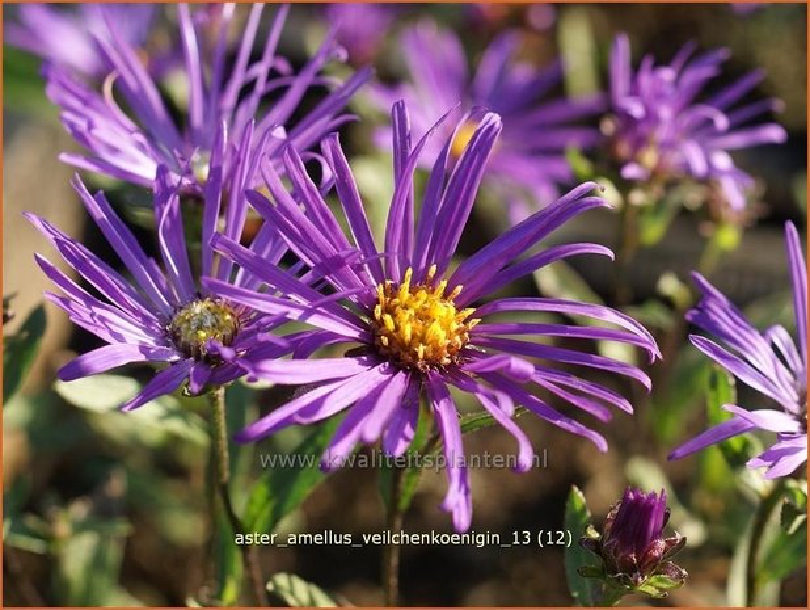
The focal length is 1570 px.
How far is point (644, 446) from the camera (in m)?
0.251
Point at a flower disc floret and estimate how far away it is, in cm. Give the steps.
Location: (420, 323)
Edge pixels: (378, 301), (464, 346)
Span in the image = √((464 - 378)² + (346 - 301)²) = 97 px
True span ≈ 1.0 cm
Depth = focal length · true span / span in the image = 1570 · 1.0 / 97 = 16.2 cm
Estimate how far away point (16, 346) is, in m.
0.191
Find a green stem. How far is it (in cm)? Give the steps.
Location: (226, 496)
Edge pixels: (210, 394), (257, 604)
Span in the image = √((257 - 210)² + (604 - 394)²) = 215 px
True span ≈ 2.4 cm
Depth = focal length · true span / span in the image = 1570 · 2.4 / 215 = 17.5 cm
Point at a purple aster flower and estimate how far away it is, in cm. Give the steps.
Location: (422, 311)
Edge pixels: (218, 236), (646, 386)
Span in the image = √((646 - 218)² + (386 - 236)²) = 454 px
True span ≈ 4.7 cm
Depth = focal length · true span / span in the image = 1570 · 4.7 / 454 = 16.3 cm
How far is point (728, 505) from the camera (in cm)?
23.7
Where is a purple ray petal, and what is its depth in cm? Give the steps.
Location: (113, 360)
Edge pixels: (59, 369), (174, 350)
Span in the image = √((174 - 59)² + (369 - 350)²) = 117 px
True span ≈ 1.1 cm
Depth = focal length · true span / span in the image = 1570 · 1.1 / 117 = 14.8 cm
